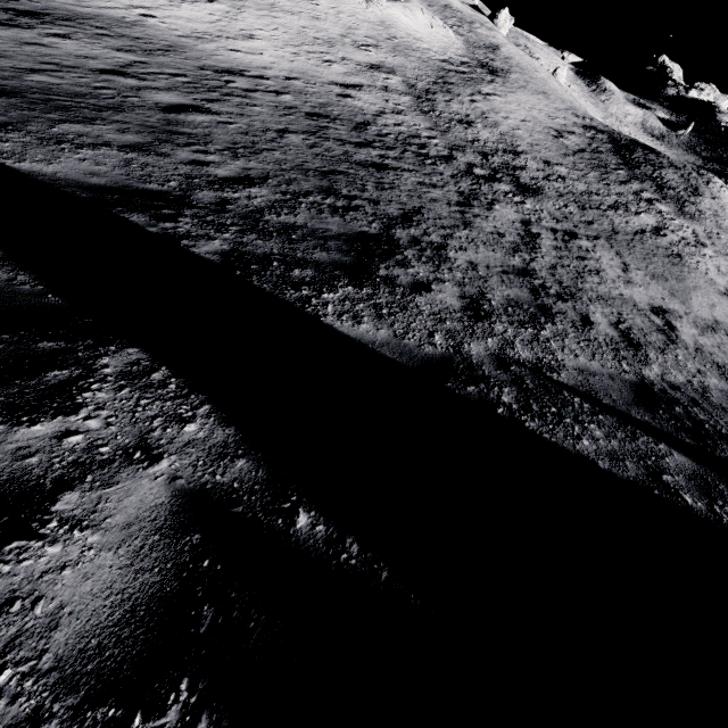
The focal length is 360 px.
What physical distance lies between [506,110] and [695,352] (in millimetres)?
24852

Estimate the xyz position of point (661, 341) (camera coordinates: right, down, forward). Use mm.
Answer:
(7042, -525, 8617)

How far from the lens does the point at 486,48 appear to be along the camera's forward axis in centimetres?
4306

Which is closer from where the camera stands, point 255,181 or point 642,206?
point 255,181

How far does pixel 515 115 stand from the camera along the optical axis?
1023 inches

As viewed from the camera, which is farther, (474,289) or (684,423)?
(474,289)

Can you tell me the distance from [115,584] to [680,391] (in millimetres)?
8641

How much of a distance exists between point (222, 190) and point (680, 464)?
28.6 ft

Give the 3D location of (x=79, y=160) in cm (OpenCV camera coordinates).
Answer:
(-509, -362, 650)

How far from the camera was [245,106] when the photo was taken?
12.8 m

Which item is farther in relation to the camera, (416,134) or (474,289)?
(416,134)

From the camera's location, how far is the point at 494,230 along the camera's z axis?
10883mm

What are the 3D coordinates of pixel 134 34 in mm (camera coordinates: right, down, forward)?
(-9386, -13485, 14906)

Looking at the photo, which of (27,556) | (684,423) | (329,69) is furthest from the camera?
(329,69)

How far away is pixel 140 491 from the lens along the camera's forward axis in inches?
84.3

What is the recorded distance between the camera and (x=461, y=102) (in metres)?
24.1

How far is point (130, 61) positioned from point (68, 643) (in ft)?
58.2

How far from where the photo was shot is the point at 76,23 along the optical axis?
13.9m

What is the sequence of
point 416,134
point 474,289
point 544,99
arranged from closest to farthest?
point 474,289 → point 416,134 → point 544,99

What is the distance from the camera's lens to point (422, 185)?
12.1 metres

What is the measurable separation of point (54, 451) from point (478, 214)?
12123 millimetres

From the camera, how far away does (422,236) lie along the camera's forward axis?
863cm

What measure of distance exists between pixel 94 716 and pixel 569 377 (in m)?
6.13
